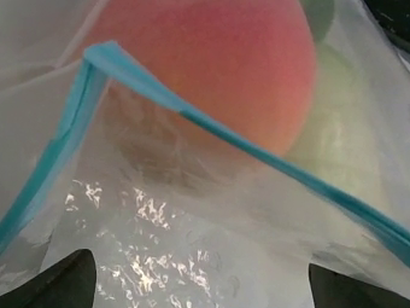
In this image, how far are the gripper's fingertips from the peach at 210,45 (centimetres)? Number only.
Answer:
6.7
